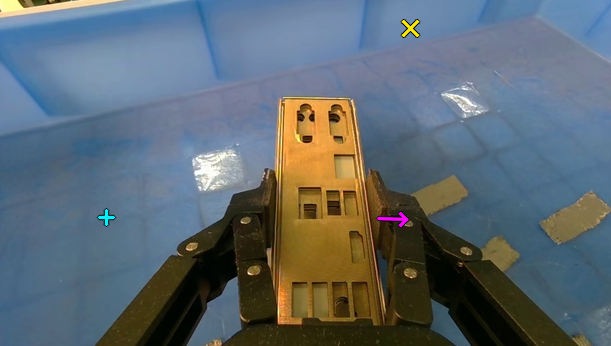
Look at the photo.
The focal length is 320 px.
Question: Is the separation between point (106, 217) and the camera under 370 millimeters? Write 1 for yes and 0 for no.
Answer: 1

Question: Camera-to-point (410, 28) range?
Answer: ~282 millimeters

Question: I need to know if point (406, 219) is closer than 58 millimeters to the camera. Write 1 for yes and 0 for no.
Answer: 0

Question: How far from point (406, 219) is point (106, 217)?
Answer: ~170 millimeters

